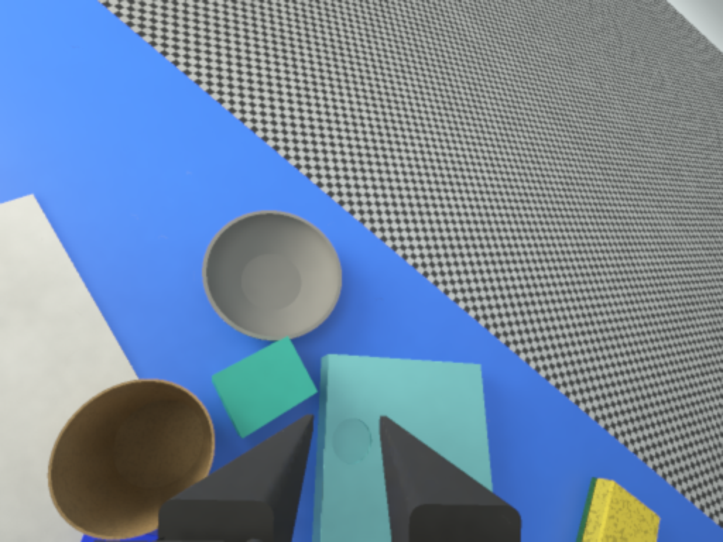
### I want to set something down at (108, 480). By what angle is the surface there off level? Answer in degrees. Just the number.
83

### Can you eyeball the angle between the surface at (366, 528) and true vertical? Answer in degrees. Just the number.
90

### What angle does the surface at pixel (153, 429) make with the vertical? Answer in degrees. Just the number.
90

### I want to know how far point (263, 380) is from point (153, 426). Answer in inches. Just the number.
4

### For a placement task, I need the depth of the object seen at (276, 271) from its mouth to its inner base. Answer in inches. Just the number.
1

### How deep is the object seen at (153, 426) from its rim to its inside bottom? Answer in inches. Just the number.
4

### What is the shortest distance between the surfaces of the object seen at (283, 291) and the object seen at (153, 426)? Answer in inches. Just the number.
2

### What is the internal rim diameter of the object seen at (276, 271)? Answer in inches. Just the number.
4

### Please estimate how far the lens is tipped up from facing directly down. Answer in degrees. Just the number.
28

